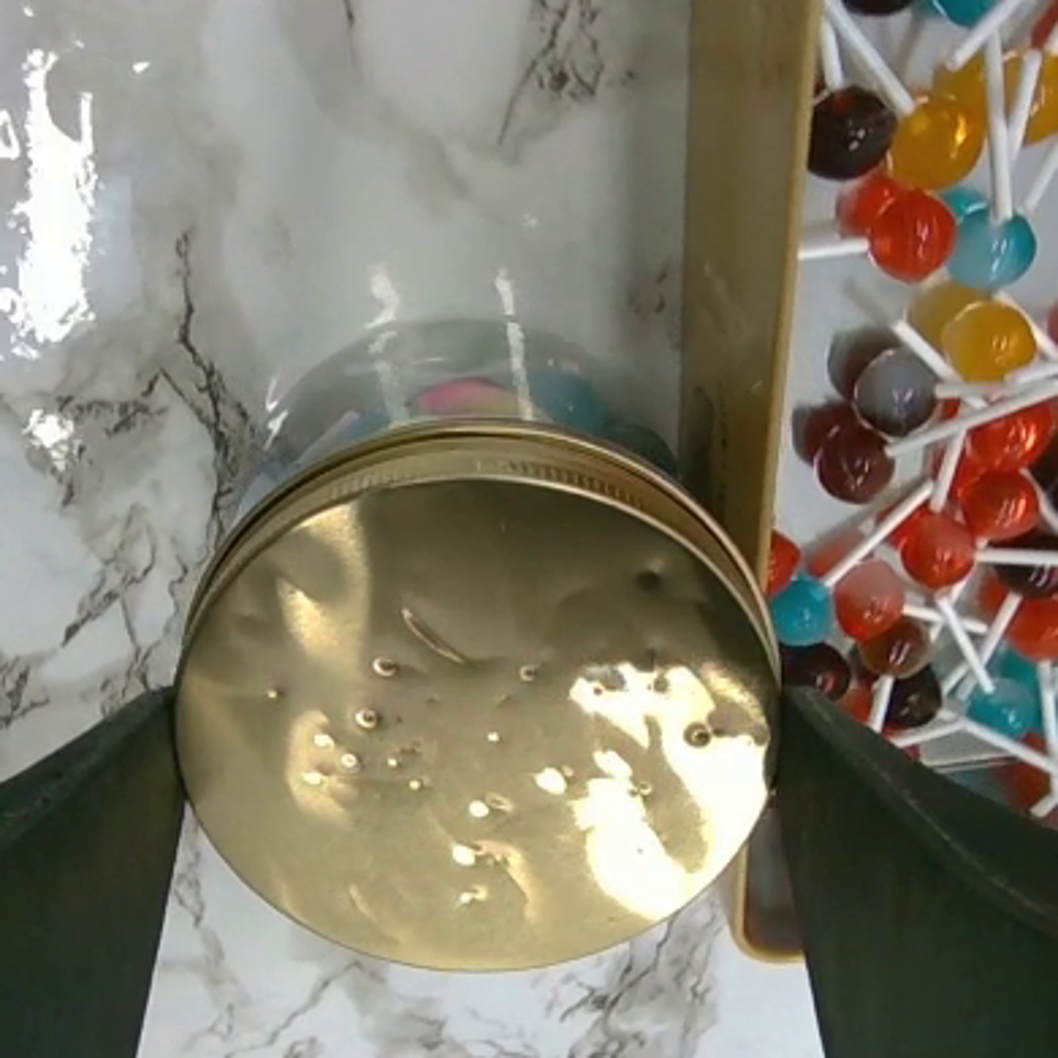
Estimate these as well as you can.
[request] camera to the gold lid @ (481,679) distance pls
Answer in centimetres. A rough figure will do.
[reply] 14 centimetres
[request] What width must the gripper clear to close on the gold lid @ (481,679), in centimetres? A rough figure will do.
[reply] 8 centimetres
